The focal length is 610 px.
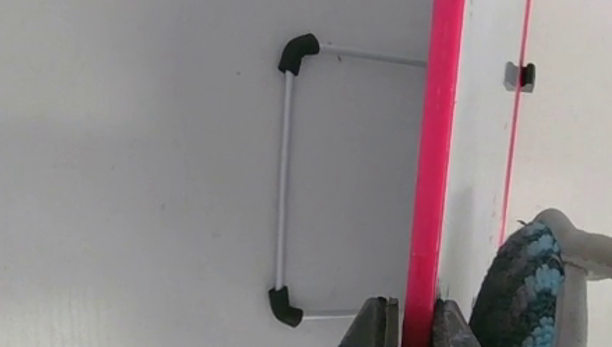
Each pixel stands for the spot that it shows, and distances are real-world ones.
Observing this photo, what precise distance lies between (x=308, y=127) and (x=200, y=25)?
7.0 cm

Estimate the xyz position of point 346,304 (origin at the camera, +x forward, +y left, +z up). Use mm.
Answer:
(343, -23, -75)

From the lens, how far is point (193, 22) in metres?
0.299

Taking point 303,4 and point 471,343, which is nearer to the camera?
point 471,343

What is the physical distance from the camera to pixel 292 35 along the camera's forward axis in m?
0.319

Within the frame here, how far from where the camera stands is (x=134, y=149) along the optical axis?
293 mm

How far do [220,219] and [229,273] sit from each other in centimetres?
2.8

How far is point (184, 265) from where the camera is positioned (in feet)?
1.001

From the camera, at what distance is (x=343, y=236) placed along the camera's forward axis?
339 millimetres

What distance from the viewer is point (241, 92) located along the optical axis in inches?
12.23

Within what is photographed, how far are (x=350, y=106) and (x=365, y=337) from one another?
0.775 feet

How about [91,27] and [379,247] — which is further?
[379,247]

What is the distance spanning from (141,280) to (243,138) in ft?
0.271

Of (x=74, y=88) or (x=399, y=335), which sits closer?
(x=399, y=335)

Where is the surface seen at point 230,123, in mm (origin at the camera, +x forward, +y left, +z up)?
(309, 35, 24)

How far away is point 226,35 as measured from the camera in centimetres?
30.6

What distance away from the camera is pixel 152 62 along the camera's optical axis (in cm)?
29.3

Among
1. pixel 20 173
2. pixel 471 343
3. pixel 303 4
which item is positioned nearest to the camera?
pixel 471 343

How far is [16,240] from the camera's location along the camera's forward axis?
276 mm

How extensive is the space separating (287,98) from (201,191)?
0.208ft

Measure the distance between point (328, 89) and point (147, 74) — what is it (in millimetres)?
89

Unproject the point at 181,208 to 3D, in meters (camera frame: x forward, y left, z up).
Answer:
(0.302, 0.057, -0.017)

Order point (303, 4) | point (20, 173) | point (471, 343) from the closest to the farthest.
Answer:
1. point (471, 343)
2. point (20, 173)
3. point (303, 4)
